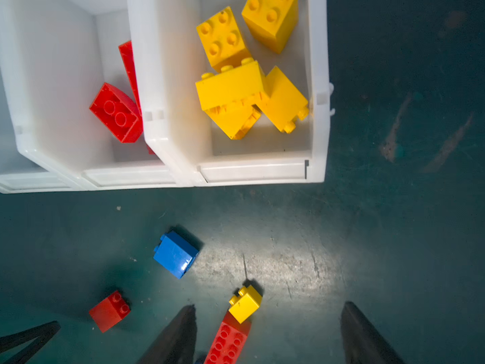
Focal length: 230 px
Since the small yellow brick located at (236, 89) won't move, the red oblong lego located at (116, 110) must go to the right in the image to meet it.
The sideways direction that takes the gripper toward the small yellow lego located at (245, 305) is left.
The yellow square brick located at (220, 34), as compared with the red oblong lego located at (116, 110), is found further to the right in the image.
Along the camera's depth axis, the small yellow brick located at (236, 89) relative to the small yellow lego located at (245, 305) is closer.
